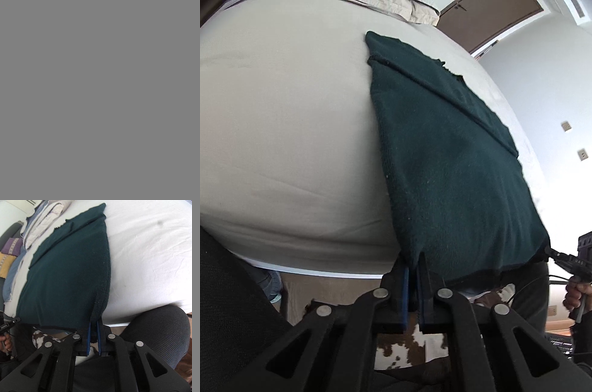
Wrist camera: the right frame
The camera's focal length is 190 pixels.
What's the length of the vector from the dark green knitted garment at 453,157 to the white bed at 269,127?
A. 441 millimetres B. 209 millimetres C. 47 millimetres D. 99 millimetres
Answer:
B
I want the depth gap: how far behind pixel 436,289 is the dark green knitted garment at 453,157?
A. 146 millimetres B. 68 millimetres
Answer:
A
The white bed at 269,127 further away than pixel 484,82?
A. No B. Yes
Answer:
A
What's the extra depth of pixel 351,159 beyond pixel 374,307?
A. 86 millimetres B. 160 millimetres C. 24 millimetres D. 46 millimetres
Answer:
A
What depth does the camera see pixel 564,150 at?
A. 2029 millimetres B. 1112 millimetres
Answer:
B
